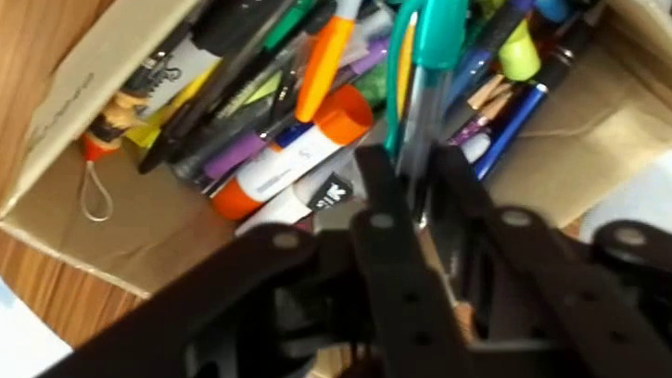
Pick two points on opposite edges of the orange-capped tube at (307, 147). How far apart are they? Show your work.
Actual size ≈ 10.7 cm
Edge pixels: (224, 217), (366, 99)
Apparent size = √((366 − 224)² + (217 − 99)²) = 185 px
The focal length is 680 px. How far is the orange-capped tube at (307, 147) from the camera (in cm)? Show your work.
Depth = focal length × actual size / apparent size = 680 × 10.7 / 185 = 39.3 cm
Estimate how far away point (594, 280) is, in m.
0.101
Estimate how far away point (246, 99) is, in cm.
34.9
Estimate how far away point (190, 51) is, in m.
0.301
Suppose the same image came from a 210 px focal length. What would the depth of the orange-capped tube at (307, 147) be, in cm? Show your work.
Depth = focal length × actual size / apparent size = 210 × 10.7 / 185 = 12.1 cm
